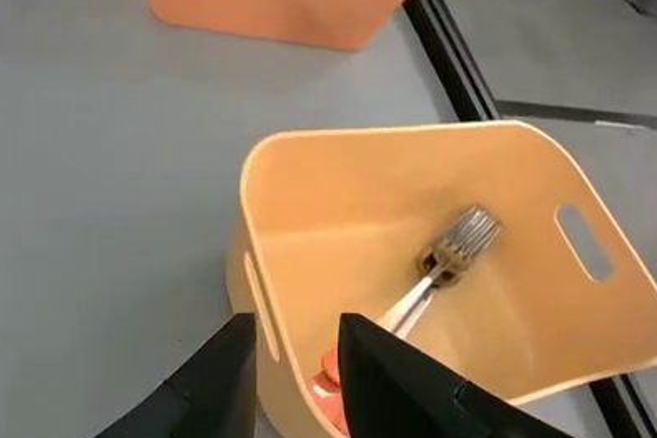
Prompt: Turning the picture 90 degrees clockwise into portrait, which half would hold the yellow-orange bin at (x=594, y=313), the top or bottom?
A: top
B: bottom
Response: B

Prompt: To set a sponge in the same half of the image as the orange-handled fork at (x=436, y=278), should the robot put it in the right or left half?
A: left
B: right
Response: B

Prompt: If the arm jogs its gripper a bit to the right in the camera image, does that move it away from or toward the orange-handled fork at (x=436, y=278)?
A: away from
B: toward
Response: B

